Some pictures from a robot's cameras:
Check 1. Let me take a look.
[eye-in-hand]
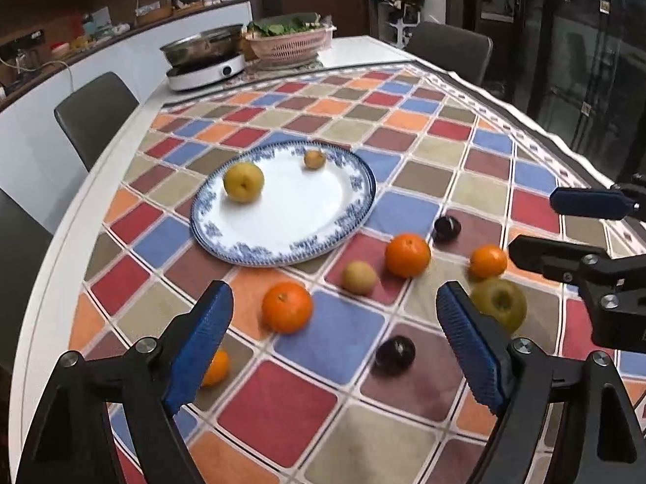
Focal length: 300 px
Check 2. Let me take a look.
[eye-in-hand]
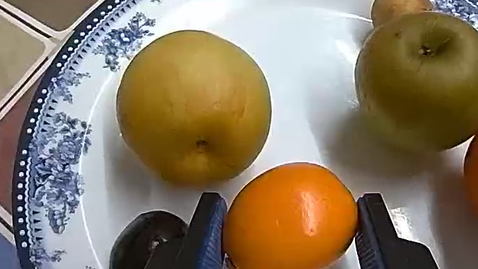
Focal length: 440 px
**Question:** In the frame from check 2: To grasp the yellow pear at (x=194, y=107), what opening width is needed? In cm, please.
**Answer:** 4.6cm

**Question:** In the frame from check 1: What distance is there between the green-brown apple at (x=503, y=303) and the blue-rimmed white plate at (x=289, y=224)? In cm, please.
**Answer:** 21.9cm

